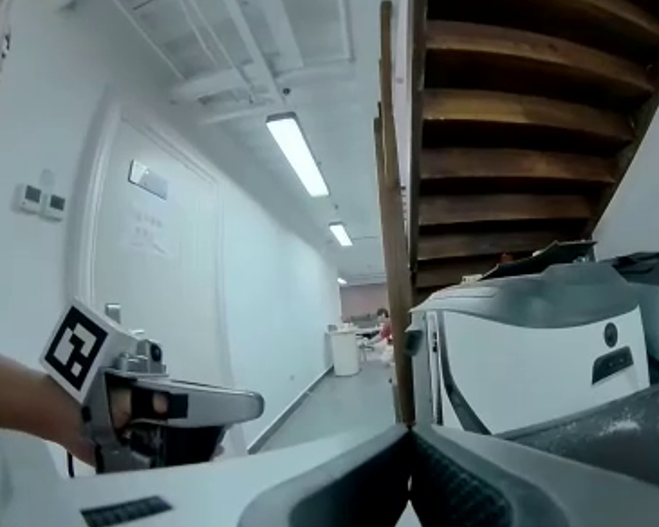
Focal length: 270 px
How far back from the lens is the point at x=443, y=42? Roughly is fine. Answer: 79 cm from the camera.
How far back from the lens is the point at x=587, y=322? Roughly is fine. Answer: 36 cm from the camera.
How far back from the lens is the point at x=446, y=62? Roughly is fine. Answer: 85 cm from the camera.
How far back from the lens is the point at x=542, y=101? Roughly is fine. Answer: 88 cm from the camera.
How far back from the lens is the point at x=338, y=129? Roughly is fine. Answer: 230 cm from the camera.
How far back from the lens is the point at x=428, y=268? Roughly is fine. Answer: 170 cm from the camera.
